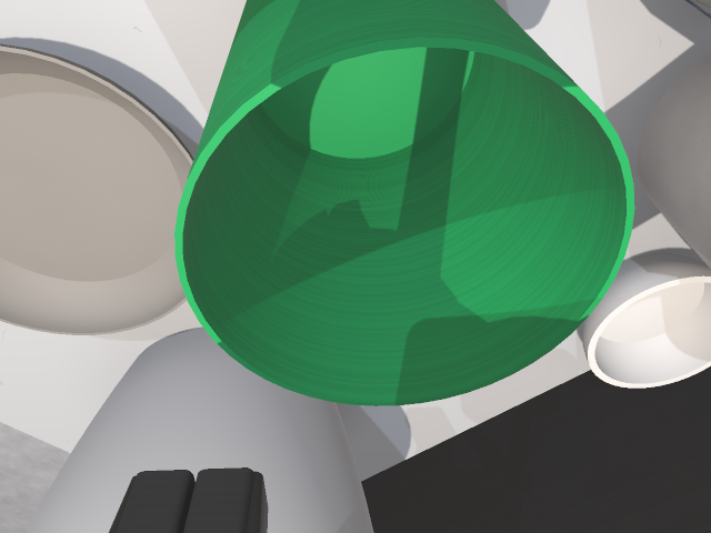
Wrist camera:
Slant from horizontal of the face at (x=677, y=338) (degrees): 67
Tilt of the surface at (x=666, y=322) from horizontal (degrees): 0
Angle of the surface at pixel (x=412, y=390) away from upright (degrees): 0
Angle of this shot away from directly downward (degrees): 40
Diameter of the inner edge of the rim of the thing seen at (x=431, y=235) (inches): 3.7
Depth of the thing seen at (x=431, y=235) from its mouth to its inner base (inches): 5.4
